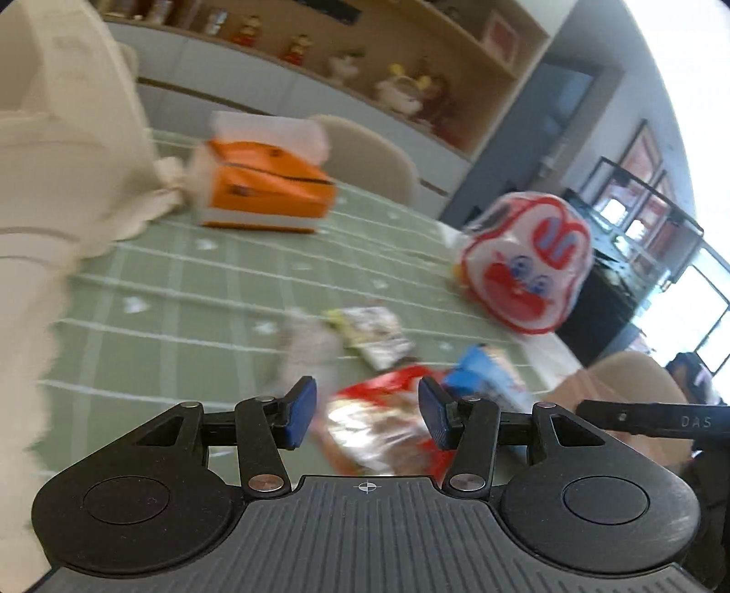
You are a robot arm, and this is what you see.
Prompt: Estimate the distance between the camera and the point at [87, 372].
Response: ~13.8 cm

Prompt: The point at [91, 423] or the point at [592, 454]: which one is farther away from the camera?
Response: the point at [91, 423]

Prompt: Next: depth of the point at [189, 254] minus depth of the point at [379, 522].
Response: ~21.2 cm

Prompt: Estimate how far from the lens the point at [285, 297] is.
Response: ~28.8 cm

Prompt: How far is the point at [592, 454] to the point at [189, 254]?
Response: ~29.6 cm

